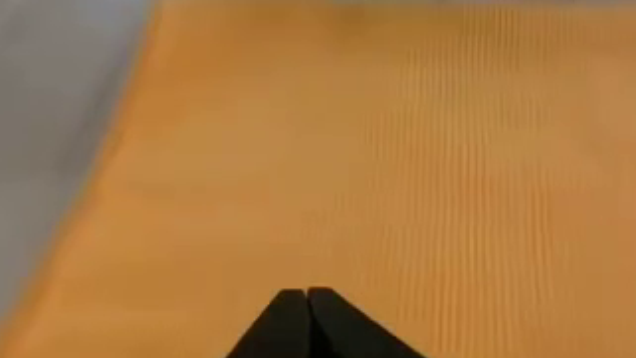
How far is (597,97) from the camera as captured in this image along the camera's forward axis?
0.215 m

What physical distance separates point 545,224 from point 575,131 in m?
0.040

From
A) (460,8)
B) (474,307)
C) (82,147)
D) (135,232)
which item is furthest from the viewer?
(460,8)

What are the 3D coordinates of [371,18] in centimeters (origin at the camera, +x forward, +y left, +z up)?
(25.5, -2.0, 6.2)

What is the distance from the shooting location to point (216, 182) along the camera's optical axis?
0.198 m

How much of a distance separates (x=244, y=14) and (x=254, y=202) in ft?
0.343

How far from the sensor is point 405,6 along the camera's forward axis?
258mm

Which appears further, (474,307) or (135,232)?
(135,232)

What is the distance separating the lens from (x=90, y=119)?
224 millimetres

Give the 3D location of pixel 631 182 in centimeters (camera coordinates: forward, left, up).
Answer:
(18.9, -8.6, -0.1)

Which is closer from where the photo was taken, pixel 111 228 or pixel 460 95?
pixel 111 228

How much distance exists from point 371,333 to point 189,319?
0.293 ft

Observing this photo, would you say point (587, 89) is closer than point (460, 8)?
Yes

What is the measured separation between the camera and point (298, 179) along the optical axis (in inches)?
7.77

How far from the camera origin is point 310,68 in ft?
0.773

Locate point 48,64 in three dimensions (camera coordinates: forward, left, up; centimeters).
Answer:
(25.0, 10.9, 4.6)

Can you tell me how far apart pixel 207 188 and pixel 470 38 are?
112 mm

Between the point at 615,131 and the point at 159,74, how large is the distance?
155mm

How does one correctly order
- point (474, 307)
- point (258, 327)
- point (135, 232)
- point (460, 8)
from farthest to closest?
point (460, 8)
point (135, 232)
point (474, 307)
point (258, 327)

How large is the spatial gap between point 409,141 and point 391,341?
0.127m

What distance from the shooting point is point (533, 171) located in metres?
0.194

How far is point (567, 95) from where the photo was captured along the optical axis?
0.708ft

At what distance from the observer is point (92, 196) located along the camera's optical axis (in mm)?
197
